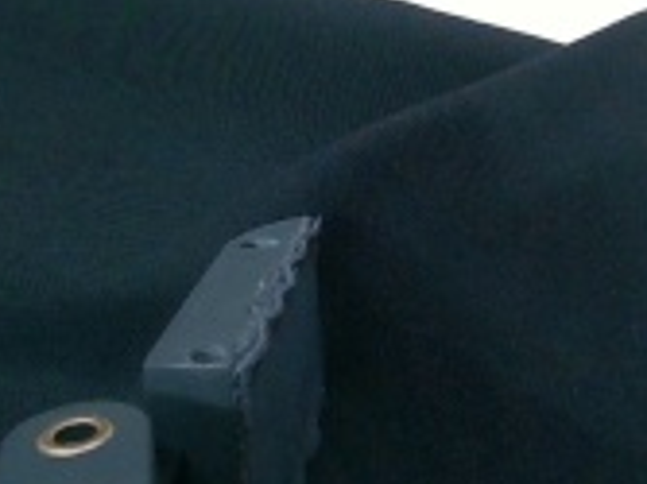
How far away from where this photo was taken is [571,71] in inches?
4.33

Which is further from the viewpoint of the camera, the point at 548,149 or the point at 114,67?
the point at 114,67

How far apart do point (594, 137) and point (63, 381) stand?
78mm

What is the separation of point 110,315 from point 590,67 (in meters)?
0.075

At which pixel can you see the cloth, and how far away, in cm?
(540, 350), 9.4 cm

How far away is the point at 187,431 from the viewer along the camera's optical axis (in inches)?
2.78

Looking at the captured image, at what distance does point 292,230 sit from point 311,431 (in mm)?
22

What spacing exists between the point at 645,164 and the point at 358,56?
0.053 metres

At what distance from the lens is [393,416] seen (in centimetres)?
9.8

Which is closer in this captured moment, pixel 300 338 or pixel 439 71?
pixel 300 338

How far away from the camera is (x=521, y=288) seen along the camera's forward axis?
0.098m

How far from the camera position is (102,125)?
15.2 centimetres

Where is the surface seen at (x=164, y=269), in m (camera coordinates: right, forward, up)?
(-0.022, 0.125, -0.004)

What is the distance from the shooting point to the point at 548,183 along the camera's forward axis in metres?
0.103

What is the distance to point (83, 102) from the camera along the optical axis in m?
0.157

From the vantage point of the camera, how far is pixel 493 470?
0.091 m

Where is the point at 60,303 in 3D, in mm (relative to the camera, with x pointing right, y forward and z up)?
(-37, 127, -9)
